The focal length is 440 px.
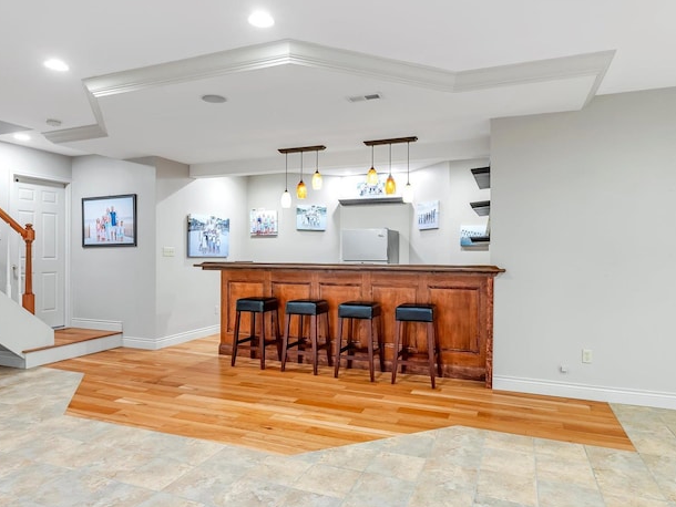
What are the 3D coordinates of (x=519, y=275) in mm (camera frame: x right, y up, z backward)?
(1593, -190, -3891)

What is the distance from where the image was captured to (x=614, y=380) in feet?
11.9

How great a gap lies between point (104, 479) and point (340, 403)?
175cm

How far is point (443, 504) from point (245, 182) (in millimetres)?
6256

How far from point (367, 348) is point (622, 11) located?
3.37 metres

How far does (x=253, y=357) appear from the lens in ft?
16.5

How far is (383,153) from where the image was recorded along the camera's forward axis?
16.9ft

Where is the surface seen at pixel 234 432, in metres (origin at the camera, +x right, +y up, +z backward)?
(-0.70, -1.21, -2.99)

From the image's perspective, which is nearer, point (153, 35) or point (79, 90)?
point (153, 35)

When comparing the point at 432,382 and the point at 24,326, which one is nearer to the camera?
the point at 432,382

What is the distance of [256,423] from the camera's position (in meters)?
3.14

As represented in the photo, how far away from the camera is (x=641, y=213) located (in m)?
3.57

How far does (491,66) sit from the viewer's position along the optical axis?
3135mm

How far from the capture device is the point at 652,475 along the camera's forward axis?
95.6 inches

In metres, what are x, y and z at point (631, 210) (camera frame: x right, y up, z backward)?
(2.38, 0.35, -3.59)

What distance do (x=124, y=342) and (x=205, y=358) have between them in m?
1.45

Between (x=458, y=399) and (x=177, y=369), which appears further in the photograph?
(x=177, y=369)

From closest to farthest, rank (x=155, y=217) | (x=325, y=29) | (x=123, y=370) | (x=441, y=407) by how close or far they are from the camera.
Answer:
1. (x=325, y=29)
2. (x=441, y=407)
3. (x=123, y=370)
4. (x=155, y=217)

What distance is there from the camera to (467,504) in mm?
2137

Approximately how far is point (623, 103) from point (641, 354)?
6.71 ft

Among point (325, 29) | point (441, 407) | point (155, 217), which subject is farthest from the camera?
point (155, 217)

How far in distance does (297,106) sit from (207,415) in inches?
101

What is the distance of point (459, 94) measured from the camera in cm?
337
